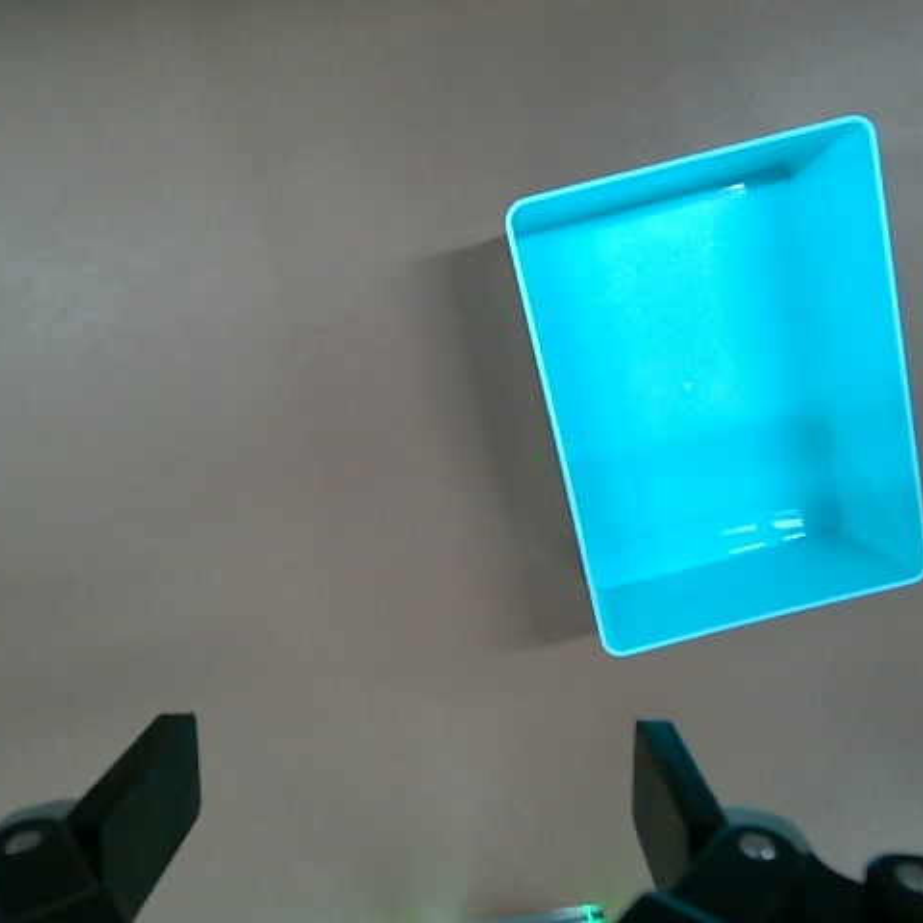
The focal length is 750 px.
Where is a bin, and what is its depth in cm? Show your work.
Location: (756, 597)
Opposite edges: (553, 429), (903, 348)
Size in the image = √((903 − 553)² + (429 − 348)²) = 359 px
Actual size ≈ 25.2 cm
Depth = focal length × actual size ÷ size in the image = 750 × 25.2 ÷ 359 = 52.6 cm
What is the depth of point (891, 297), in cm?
48.8
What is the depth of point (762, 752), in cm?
66.2
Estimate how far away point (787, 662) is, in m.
0.65
